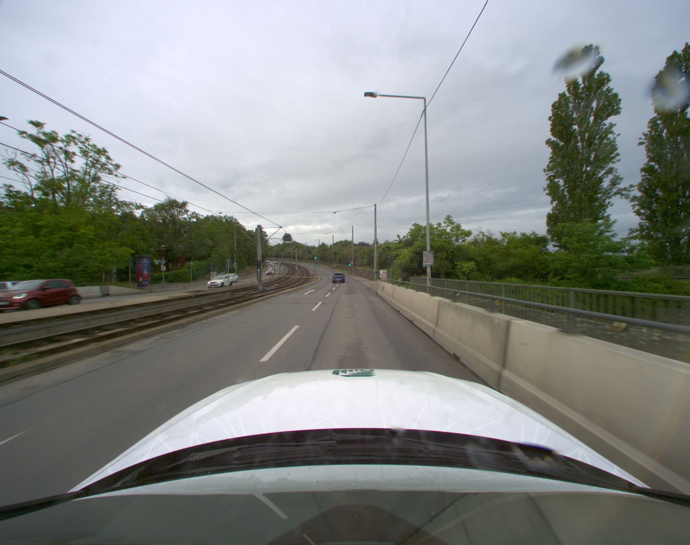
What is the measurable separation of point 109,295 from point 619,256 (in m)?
42.1

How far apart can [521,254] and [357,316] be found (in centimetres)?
2309

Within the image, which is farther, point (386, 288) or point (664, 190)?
point (664, 190)

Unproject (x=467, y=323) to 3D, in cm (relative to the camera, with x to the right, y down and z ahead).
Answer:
(197, 87, 434)

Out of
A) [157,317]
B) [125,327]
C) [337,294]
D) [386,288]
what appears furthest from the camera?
[337,294]

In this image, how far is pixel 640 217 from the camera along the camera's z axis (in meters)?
31.6

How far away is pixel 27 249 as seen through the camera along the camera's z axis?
2176 cm

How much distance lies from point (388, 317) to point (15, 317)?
14.4 metres

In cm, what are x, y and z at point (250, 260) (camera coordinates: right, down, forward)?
(-3064, -312, 7989)

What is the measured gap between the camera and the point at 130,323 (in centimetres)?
865

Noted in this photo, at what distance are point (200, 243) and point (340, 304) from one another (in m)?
69.5

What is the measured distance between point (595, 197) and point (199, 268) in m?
66.9

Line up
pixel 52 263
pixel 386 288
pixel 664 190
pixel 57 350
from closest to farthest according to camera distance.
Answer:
1. pixel 57 350
2. pixel 386 288
3. pixel 52 263
4. pixel 664 190

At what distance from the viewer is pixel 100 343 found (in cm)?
519

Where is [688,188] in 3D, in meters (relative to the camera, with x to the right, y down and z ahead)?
(38.67, -9.36, 29.51)

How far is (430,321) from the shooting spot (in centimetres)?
626

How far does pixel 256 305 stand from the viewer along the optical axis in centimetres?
1234

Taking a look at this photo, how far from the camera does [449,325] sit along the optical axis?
509 centimetres

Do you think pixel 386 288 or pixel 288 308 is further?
pixel 386 288

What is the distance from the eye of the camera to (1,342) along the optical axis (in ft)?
20.2

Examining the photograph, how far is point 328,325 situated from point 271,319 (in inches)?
88.7

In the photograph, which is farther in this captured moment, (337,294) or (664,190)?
(664,190)

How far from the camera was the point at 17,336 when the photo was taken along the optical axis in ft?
21.2
